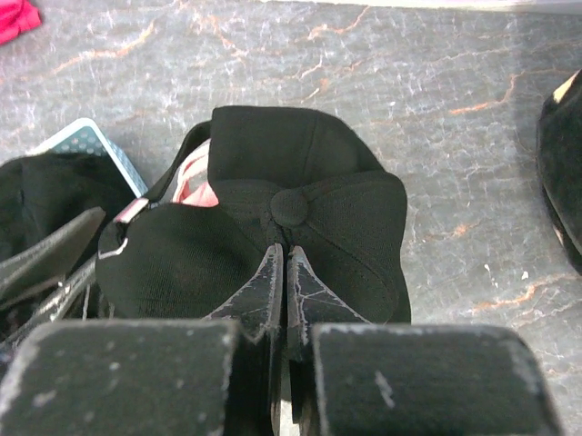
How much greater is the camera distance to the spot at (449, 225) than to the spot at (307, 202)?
11.4 in.

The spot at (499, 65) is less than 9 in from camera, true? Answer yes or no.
No.

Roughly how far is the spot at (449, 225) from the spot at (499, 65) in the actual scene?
9.7 in.

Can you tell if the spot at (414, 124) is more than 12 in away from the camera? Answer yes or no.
Yes.

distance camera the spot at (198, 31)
21.9 in.

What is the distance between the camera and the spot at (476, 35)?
20.2 in.

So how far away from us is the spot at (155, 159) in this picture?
20.6 in.

